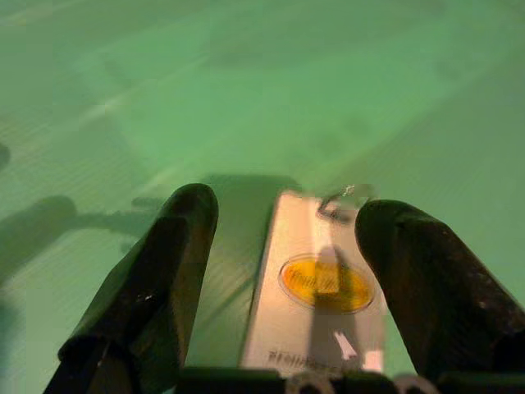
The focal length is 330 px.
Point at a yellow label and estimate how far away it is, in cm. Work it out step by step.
Pixel: (330, 286)
Edge pixels: (280, 272), (371, 298)
Size in the image = sqrt((371 - 280)^2 + (298 - 272)^2) = 95 px
Physical size ≈ 3.2 cm
Distance = focal length * physical size / size in the image = 330 * 3.2 / 95 = 11.1 cm
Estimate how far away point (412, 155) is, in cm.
17.7
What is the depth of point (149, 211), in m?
0.143
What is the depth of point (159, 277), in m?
0.061
